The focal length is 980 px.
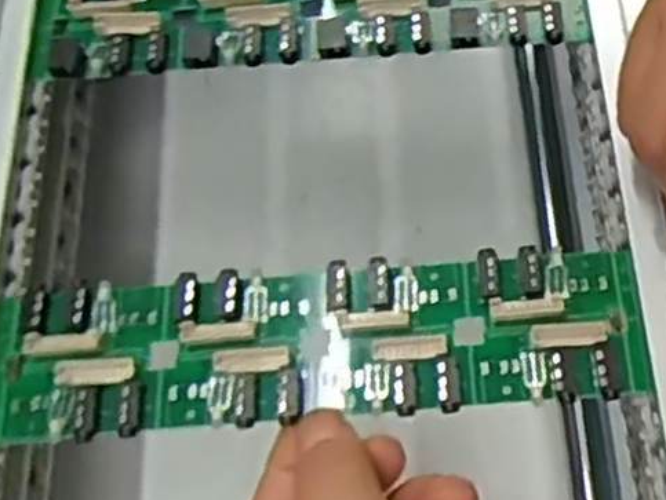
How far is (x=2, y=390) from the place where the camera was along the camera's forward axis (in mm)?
296

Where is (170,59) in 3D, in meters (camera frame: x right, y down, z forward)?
(-0.053, -0.063, 0.325)

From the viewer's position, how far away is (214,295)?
29.3 cm

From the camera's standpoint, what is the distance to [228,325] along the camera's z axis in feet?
0.94

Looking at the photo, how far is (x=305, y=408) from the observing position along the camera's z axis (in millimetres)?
278

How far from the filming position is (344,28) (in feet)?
1.05

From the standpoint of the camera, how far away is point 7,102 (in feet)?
1.07

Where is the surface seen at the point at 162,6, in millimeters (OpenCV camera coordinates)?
(-57, -82, 330)

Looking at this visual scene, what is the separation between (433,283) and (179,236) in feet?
0.53

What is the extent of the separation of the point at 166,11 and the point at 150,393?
0.413 ft

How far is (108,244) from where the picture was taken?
41.4 centimetres

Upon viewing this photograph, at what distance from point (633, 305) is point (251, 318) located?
0.11 m

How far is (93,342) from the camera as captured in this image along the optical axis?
0.29m

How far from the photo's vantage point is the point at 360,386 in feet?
0.92

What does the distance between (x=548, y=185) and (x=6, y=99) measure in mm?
192

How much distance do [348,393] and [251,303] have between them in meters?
0.04

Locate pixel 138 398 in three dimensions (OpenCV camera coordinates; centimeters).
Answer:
(-5.2, 3.9, 28.4)
